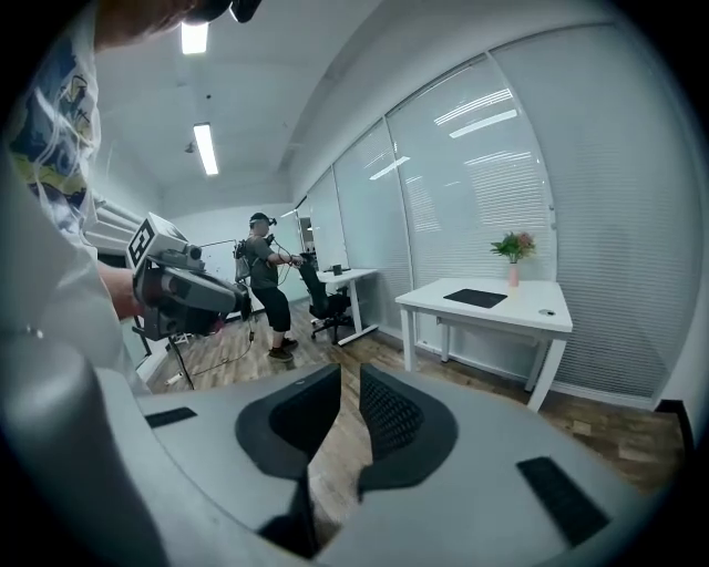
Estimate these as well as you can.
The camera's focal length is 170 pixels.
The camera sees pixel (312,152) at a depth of 2.75 m.
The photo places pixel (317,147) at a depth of 2.59 m.
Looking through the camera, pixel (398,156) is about 1.39 m away.
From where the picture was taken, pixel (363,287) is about 2.33 m away.
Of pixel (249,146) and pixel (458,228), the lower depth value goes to pixel (458,228).
